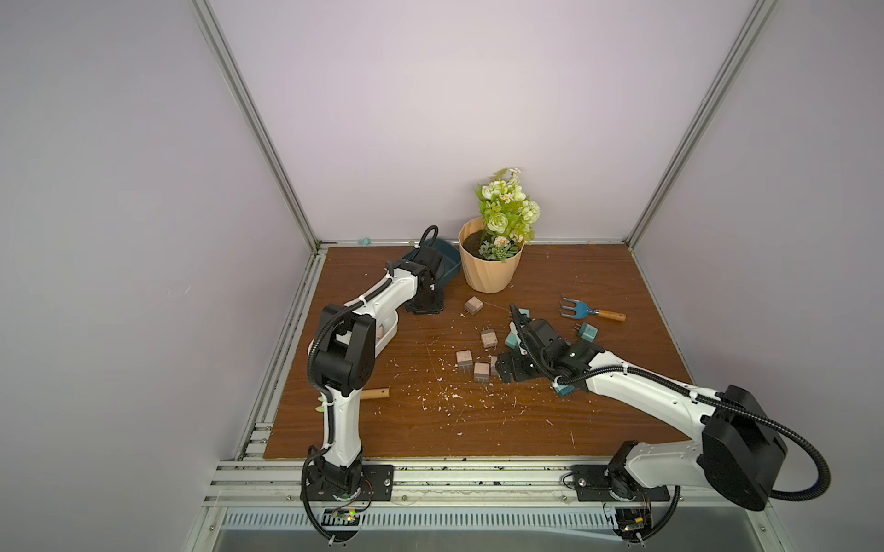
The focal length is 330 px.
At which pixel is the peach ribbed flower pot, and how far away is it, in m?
(486, 275), 0.991 m
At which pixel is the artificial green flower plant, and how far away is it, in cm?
(509, 215), 91.9 cm
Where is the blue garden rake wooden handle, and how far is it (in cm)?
(582, 310), 104.7 cm
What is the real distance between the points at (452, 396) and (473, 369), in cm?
8.9
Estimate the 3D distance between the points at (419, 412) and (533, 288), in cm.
53.4
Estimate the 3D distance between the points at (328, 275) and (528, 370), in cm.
76.6
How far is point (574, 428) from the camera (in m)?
0.828
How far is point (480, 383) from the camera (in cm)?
88.9
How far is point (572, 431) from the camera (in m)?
0.820
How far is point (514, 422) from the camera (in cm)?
83.5
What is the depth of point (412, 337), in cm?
99.8
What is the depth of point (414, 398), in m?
0.874
